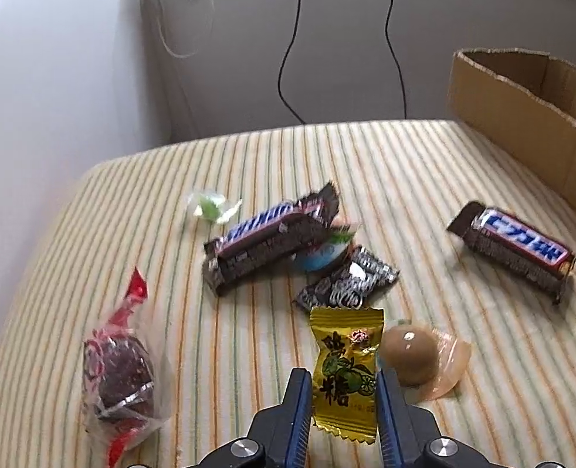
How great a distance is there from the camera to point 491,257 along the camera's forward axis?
0.18 metres

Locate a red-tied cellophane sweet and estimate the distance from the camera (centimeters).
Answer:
(119, 372), 12.1 centimeters

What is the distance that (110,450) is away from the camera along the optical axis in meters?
0.10

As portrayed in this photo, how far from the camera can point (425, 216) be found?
0.20 m

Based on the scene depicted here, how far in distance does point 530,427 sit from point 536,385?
22 mm

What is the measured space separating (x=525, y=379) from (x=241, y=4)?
1.885 ft

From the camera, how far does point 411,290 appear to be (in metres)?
0.17

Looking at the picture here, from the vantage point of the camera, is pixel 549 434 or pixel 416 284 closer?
pixel 549 434

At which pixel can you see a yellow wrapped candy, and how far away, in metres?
[345,372], 0.115 metres

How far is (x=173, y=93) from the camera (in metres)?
0.57

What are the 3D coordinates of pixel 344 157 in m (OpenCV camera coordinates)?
(0.040, -0.056, 0.258)

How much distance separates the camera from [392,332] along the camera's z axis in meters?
0.14

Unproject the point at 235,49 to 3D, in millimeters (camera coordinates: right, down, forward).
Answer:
(-92, -295, 519)

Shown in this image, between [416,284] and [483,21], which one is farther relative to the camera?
[483,21]

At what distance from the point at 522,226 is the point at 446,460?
0.15 metres

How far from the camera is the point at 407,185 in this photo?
0.23 m

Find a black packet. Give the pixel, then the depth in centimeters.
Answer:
(348, 287), 16.6 centimeters

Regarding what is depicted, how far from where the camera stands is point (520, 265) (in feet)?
0.52

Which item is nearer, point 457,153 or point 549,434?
point 549,434

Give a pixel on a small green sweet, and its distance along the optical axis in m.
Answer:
[210,205], 0.219 m

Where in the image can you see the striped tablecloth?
[263,155]

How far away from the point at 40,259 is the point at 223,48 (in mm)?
433

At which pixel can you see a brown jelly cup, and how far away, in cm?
(419, 358), 13.2 cm
